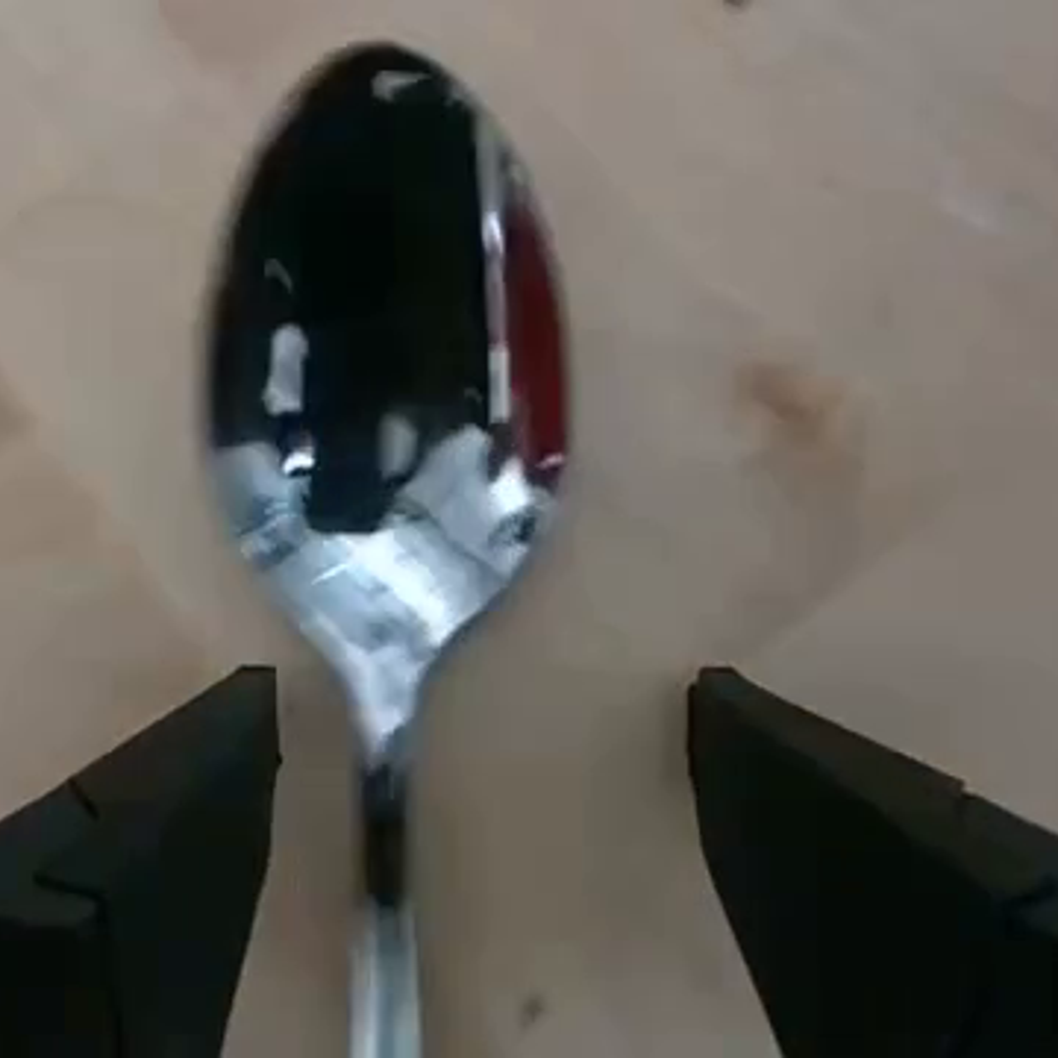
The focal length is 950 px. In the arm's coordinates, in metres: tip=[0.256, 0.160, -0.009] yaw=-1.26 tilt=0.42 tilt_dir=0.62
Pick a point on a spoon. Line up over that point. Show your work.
Spoon: pixel (392, 383)
Where the gripper would land: (490, 692)
Gap right in the image ≈ -0.010 m
Gap up in the image ≈ 0.035 m
Image right, in the arm's axes = (cos(yaw), sin(yaw)) = (cos(-1.26), sin(-1.26)) = (0.306, -0.952)
Image up, in the arm's axes = (-sin(yaw), cos(yaw)) = (0.952, 0.306)
Move = gap right × image right + gap up × image up = -0.010 × (0.306, -0.952) + 0.035 × (0.952, 0.306) = (0.030, 0.020) m
New position = tip + move = (0.256, 0.160) + (0.030, 0.020) = (0.286, 0.180) m
Distance to move = √(0.030² + 0.020²) = 0.036 m
Lined up before the move (within 0.02 m)? 0.036 ≥ 0.02, so no
